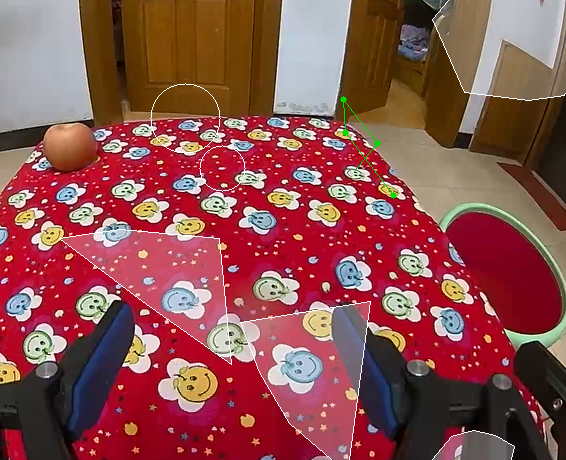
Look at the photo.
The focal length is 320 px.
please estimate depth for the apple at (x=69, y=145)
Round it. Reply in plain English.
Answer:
Maybe 32 cm.
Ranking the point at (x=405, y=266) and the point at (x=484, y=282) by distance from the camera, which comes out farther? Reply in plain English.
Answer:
That's the point at (x=484, y=282).
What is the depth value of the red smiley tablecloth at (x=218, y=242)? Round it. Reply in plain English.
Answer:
It's 29 cm away.
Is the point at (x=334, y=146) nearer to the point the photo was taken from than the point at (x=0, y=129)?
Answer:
yes
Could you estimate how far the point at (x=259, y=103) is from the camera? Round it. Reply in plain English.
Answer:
That's 158 cm.
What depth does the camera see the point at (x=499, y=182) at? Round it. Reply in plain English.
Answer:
176 cm from the camera.
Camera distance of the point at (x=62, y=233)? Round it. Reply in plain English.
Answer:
Roughly 26 cm from the viewpoint.
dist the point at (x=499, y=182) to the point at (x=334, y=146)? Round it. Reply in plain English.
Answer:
It comes to 193 cm.
